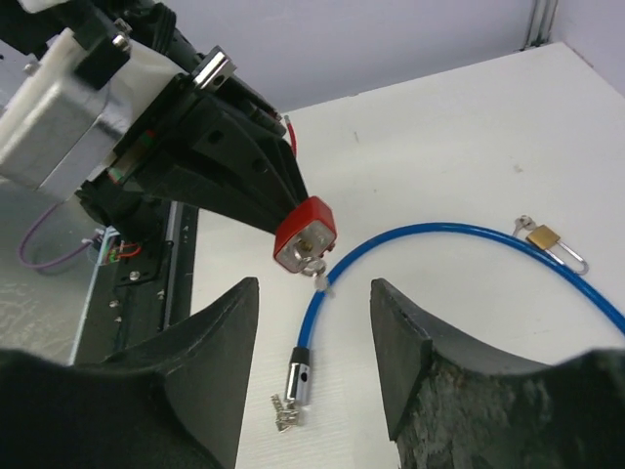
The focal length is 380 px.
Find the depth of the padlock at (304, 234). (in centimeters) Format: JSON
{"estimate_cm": 19.2}
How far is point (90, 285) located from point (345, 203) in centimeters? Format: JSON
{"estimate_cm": 41.4}
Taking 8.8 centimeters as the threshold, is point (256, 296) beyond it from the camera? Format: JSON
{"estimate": true}
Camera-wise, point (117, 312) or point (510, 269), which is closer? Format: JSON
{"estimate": "point (510, 269)"}
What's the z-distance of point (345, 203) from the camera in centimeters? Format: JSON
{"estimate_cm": 58.0}
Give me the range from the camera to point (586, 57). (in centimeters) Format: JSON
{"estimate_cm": 65.2}
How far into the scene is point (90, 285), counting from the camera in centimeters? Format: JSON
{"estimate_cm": 58.8}
